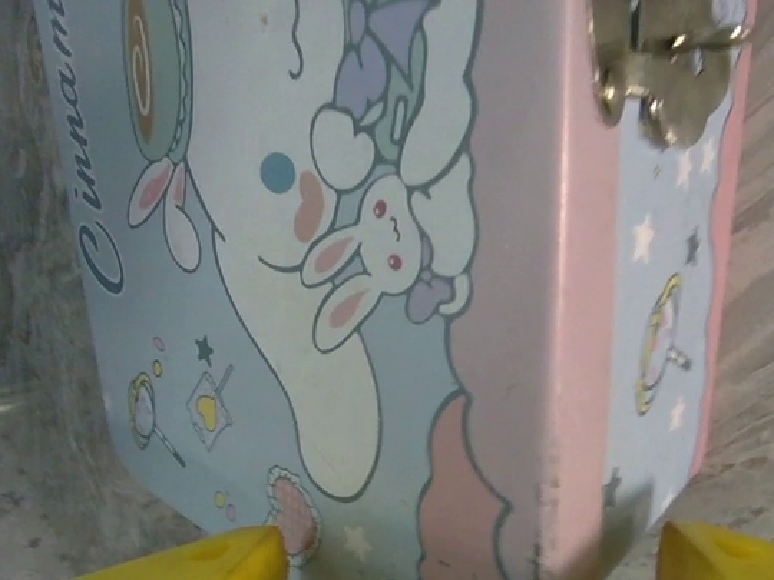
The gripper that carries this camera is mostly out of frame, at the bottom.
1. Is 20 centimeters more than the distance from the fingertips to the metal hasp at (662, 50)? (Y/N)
Y
